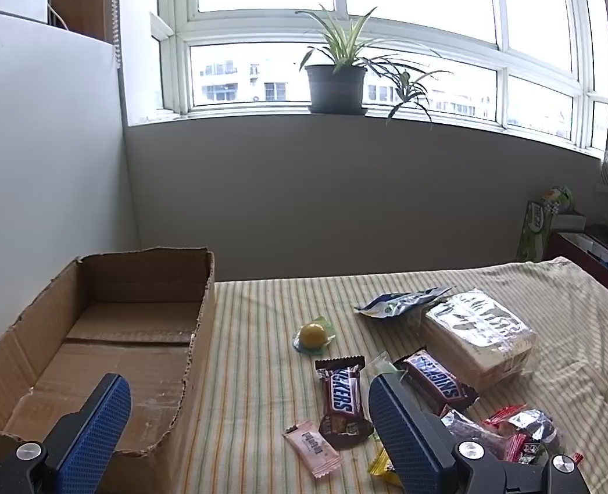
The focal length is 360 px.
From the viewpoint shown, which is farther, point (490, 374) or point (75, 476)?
point (490, 374)

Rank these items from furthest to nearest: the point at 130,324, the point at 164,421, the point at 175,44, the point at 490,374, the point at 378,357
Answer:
the point at 175,44 → the point at 130,324 → the point at 378,357 → the point at 490,374 → the point at 164,421

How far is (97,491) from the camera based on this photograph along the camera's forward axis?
0.159 m

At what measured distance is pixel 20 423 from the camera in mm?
189

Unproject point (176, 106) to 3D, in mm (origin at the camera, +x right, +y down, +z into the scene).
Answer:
(-501, -594, 1332)

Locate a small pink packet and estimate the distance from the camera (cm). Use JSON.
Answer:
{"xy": [312, 448], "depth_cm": 21.0}

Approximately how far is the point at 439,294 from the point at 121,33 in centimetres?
79.9

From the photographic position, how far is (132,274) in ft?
1.199

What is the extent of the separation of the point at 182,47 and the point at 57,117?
106.7 centimetres

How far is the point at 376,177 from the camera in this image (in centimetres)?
84.8

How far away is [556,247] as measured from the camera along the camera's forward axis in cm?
83.9

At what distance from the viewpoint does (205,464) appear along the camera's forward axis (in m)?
0.195

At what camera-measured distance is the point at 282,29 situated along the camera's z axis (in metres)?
1.315

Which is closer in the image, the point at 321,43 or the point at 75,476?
the point at 75,476

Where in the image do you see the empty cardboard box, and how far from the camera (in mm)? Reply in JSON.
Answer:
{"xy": [117, 336], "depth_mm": 311}

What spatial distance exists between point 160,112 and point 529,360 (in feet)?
4.365

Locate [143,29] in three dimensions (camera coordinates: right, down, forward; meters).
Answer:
(-0.415, -0.622, 0.794)

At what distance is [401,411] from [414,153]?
2.753 ft

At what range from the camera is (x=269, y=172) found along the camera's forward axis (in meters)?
0.804
